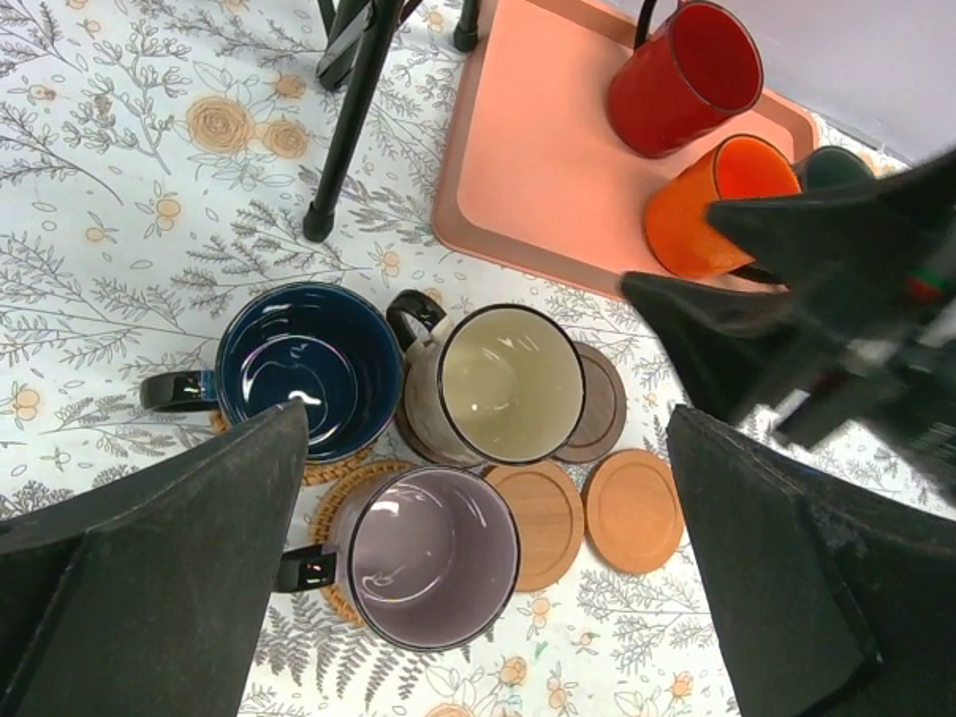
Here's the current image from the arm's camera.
the navy cup @ (309, 369) L-R distance from jaws (centimeters) = 11.0 left
range to the woven coaster @ (336, 499) from gripper tips (centimeters) = 25.6
lateral correction for the lilac cup @ (432, 556) = left
camera range to the lilac cup @ (432, 556) (centimeters) = 37.0
